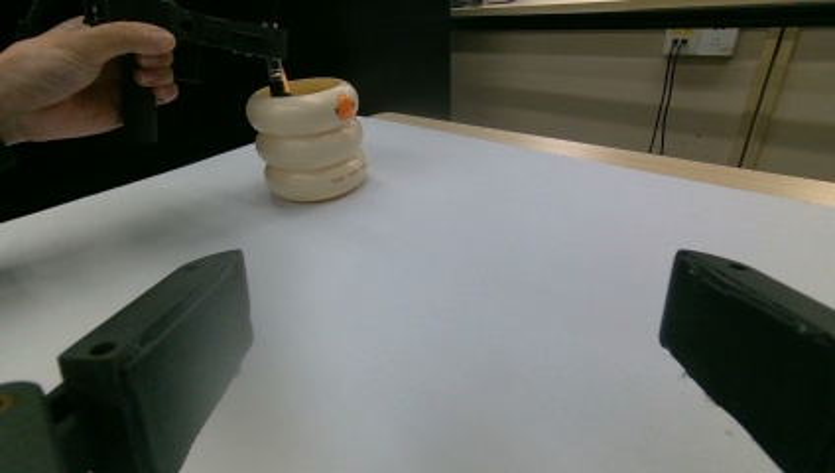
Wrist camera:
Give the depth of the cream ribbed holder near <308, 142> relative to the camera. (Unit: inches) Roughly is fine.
about 15 in
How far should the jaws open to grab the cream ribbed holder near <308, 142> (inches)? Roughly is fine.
about 4 in
